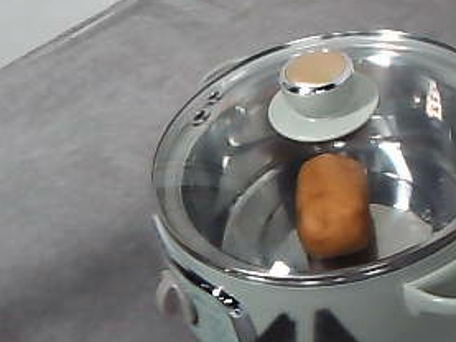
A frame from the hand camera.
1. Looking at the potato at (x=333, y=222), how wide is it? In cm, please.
5
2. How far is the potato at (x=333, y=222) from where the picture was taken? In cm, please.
49
